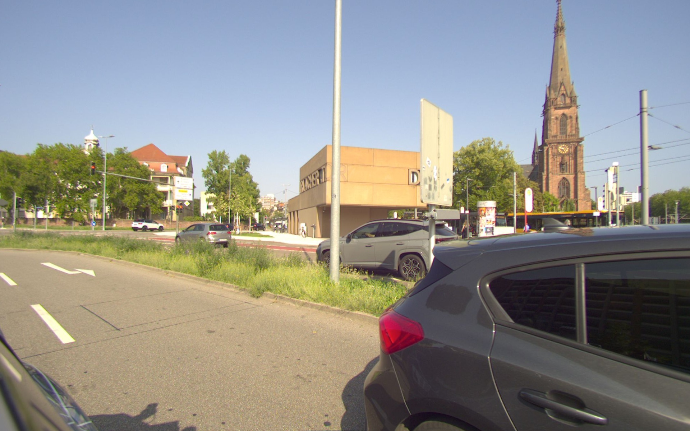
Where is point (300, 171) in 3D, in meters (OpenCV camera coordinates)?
(-4.39, -4.72, 40.32)

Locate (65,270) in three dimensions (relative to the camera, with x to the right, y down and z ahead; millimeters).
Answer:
(-8468, 1691, 11066)

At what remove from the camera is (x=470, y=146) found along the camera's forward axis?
7873cm

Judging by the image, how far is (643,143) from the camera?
15290mm

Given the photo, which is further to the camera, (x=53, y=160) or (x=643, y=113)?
(x=53, y=160)

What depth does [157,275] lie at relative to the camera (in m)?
9.92

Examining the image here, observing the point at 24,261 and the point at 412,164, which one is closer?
the point at 24,261

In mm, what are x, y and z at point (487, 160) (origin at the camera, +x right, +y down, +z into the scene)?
(30044, -10622, 73071)

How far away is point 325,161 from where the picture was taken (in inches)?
1143

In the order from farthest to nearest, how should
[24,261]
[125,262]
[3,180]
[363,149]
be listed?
[3,180] > [363,149] > [24,261] > [125,262]

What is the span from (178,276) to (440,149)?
7218mm

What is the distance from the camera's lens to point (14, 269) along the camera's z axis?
442 inches

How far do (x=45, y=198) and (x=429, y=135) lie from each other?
83199 mm

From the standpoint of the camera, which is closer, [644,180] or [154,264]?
[154,264]

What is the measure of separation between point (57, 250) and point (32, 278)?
884cm

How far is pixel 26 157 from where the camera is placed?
7863 centimetres

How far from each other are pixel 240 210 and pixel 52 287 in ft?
111

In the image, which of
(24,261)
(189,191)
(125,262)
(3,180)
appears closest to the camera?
(125,262)

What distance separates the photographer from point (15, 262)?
1351 cm

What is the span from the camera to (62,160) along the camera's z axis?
79.2 m

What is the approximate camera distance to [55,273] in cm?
1054

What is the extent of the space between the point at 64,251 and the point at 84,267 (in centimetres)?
611

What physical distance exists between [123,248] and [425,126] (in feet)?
43.0
